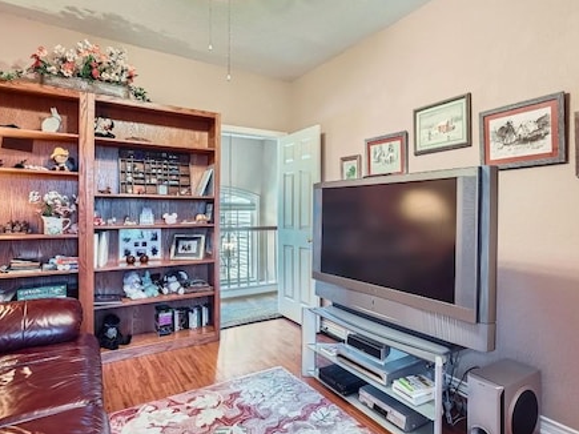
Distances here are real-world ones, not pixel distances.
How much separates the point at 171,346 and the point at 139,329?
410 millimetres

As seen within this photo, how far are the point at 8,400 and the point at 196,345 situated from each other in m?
1.83

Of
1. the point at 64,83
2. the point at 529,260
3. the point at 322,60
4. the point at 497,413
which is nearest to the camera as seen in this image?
the point at 497,413

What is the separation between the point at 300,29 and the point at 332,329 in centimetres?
249

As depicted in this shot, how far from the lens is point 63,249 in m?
2.97

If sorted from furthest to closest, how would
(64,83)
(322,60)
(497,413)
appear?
(322,60)
(64,83)
(497,413)

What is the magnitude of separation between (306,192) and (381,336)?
6.49ft

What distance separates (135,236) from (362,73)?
248 centimetres

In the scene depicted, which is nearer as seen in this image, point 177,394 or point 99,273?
point 177,394

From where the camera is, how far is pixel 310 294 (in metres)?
3.58

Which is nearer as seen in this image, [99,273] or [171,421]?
[171,421]

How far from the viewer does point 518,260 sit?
199 centimetres

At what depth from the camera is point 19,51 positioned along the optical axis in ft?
9.35

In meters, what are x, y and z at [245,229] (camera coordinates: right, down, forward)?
(-0.61, 0.18, 5.13)

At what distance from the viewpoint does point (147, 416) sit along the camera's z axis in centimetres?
205

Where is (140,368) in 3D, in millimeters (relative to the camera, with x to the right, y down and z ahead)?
(-1106, 1127, 2742)

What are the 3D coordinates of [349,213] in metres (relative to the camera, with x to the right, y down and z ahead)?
(0.39, -0.02, 2.26)

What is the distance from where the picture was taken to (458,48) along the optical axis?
2.29 meters

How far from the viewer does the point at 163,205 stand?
3402 mm

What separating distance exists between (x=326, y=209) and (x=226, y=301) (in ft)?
9.36

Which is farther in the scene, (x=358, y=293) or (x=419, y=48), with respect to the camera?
(x=419, y=48)

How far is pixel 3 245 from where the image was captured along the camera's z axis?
2.78m

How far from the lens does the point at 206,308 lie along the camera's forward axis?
346cm
